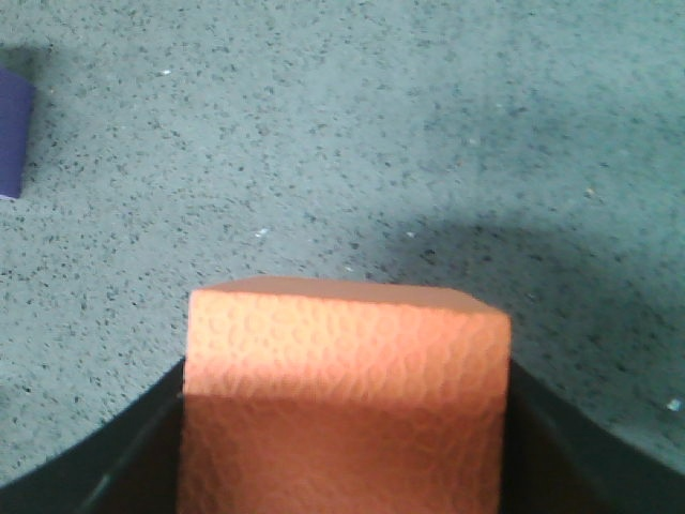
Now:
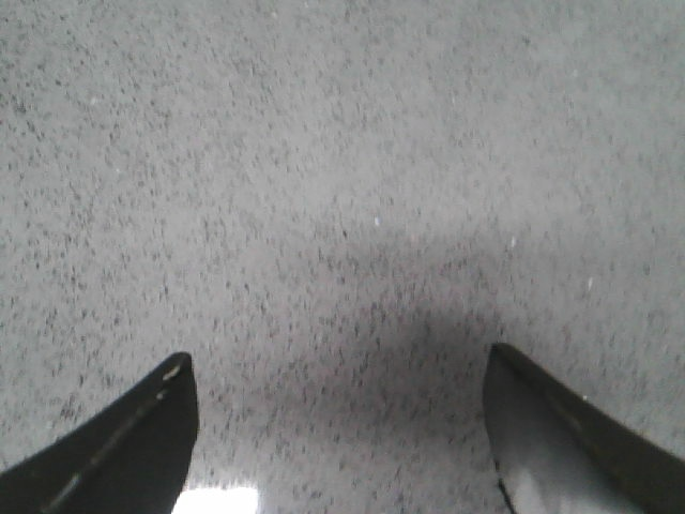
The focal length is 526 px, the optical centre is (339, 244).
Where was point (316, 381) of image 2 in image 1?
out of view
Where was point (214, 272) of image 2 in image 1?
out of view
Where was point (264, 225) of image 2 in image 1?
out of view
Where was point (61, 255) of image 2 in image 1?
out of view
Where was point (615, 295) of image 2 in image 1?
out of view
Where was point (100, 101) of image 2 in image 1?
[684, 403]
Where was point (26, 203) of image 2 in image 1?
out of view
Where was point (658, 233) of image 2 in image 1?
out of view
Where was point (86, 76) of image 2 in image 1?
[661, 360]
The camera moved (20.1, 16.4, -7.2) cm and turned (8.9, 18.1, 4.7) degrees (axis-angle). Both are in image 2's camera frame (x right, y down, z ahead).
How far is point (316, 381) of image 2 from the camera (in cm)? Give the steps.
In image 1: out of view, so can't triangulate
Depth by eye: about 26.3 cm
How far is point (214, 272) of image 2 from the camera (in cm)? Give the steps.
In image 1: out of view, so can't triangulate
Depth by eye: about 27.3 cm
